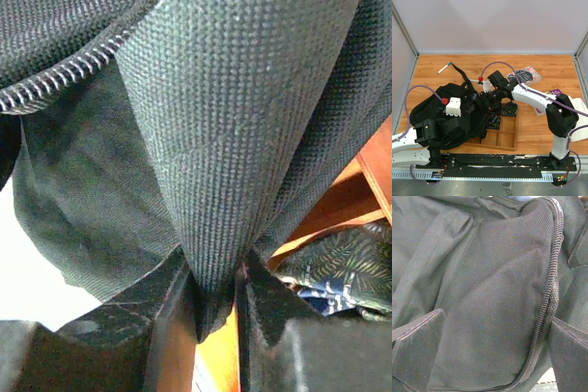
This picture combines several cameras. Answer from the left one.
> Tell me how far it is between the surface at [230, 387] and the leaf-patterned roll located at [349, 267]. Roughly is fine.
16 cm
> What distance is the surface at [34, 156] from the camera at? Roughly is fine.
23 cm
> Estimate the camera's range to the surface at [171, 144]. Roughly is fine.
9 cm
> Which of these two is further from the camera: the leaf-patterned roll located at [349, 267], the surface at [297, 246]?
the surface at [297, 246]
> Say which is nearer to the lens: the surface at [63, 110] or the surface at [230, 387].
the surface at [63, 110]
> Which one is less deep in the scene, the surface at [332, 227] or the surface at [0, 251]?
the surface at [332, 227]
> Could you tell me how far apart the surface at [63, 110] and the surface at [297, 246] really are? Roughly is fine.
13 cm
